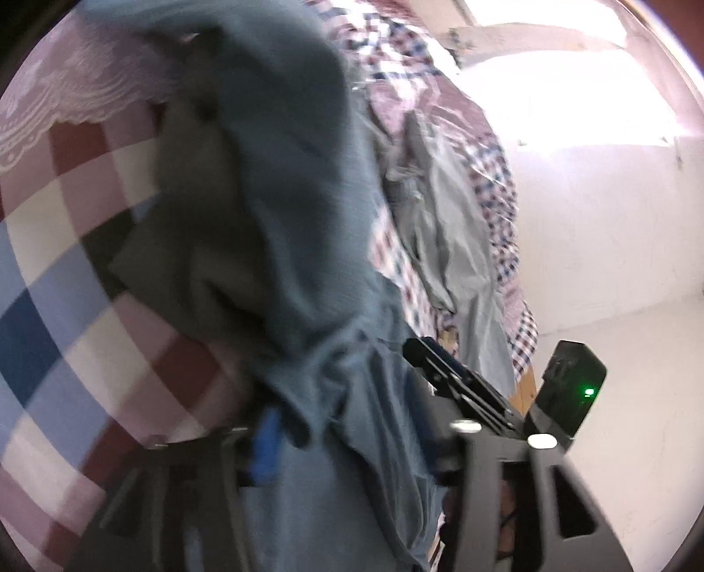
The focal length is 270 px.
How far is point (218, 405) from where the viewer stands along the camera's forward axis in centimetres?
11.8

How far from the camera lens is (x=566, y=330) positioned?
1.32 m

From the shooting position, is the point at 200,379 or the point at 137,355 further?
the point at 200,379

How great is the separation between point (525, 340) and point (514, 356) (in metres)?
0.08

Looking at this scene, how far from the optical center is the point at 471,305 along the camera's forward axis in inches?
29.26

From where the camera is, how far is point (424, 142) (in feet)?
1.58

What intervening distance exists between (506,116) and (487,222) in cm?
60.4

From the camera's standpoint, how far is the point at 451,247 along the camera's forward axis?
642mm

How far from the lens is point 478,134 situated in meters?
0.63

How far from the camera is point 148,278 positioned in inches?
3.56

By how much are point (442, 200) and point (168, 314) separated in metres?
0.63

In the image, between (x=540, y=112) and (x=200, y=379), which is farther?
(x=540, y=112)

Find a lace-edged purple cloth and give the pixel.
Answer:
[65, 97]

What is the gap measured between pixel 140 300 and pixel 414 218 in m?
0.52

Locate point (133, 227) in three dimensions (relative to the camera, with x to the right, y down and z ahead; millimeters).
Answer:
(-86, -31, 81)

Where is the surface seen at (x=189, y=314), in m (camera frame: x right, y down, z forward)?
(-0.069, 0.004, 0.105)

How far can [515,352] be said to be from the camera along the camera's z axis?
830 mm

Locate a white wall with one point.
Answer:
[593, 219]

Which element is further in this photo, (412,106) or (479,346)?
(479,346)
